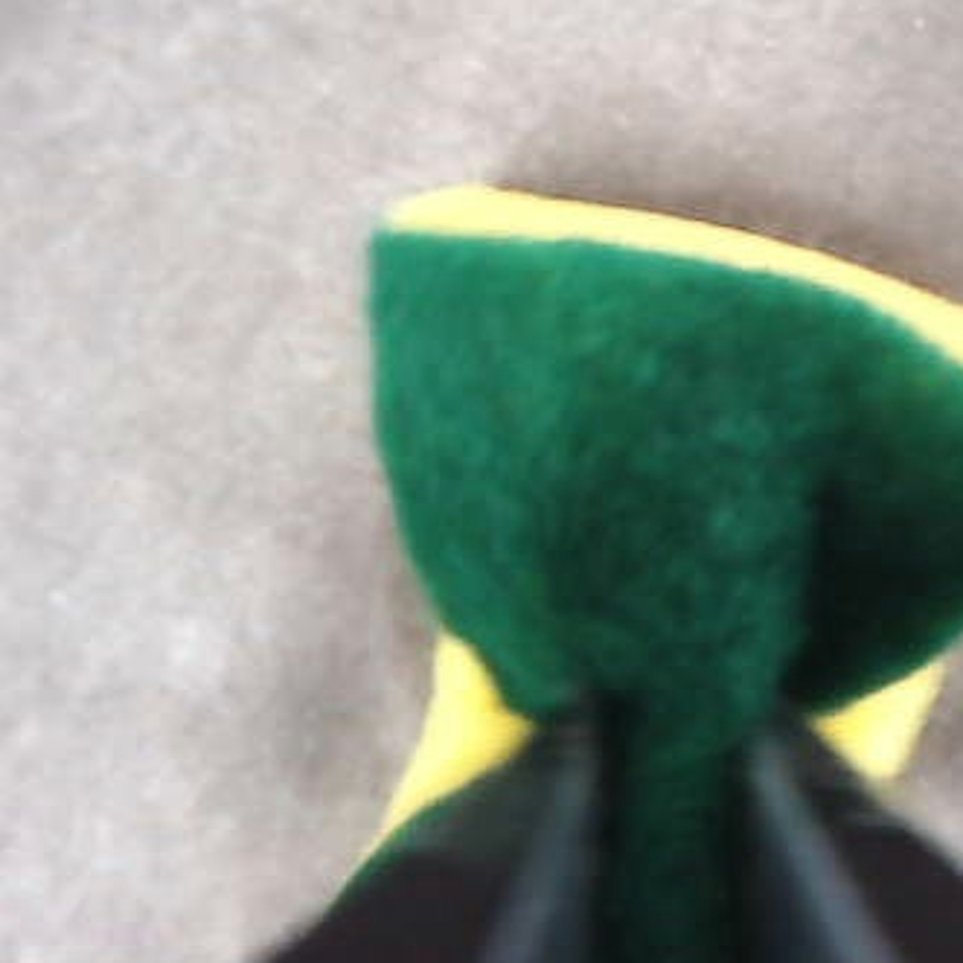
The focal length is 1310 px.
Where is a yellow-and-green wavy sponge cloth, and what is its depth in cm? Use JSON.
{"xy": [717, 472], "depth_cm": 11.3}
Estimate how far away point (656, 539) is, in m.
0.11
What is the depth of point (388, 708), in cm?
14.4
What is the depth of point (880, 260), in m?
0.14
